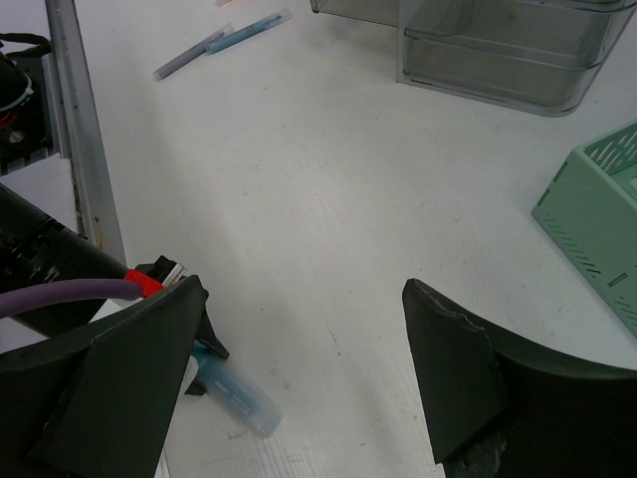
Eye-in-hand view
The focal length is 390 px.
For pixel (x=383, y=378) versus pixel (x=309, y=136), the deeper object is pixel (x=309, y=136).
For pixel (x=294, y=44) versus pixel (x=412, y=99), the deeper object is pixel (x=294, y=44).
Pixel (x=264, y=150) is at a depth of 41.4 cm.
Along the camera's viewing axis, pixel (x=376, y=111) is 41.4 cm out.
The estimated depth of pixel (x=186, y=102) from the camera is 46.5 cm.
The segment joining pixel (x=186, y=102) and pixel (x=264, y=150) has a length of 13.4 cm.
